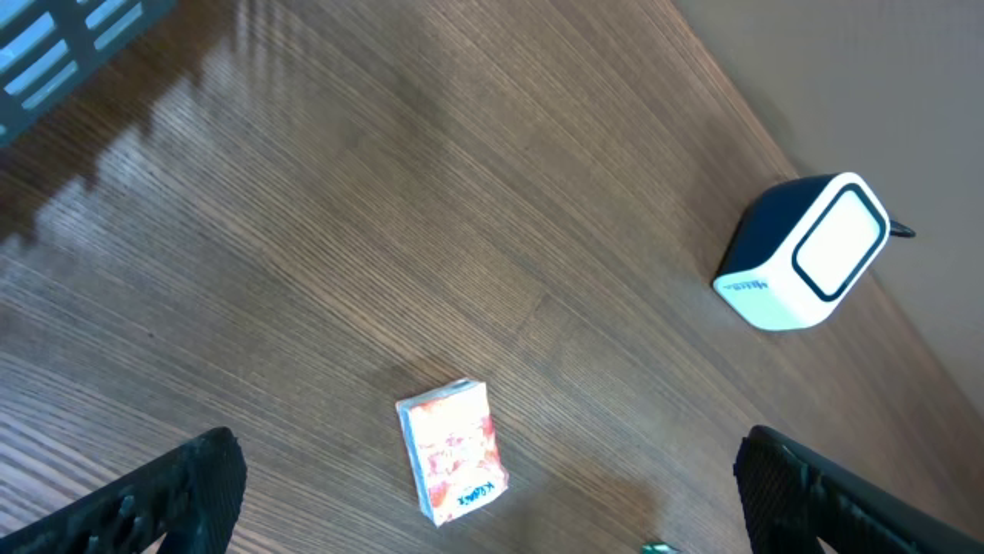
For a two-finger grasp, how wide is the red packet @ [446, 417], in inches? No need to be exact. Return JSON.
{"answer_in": 2}

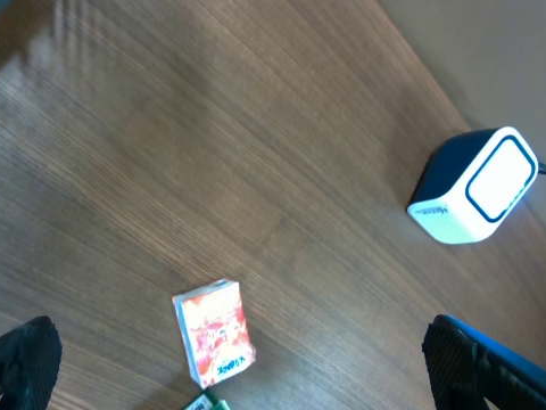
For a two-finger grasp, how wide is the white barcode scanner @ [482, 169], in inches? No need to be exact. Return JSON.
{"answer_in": 6}

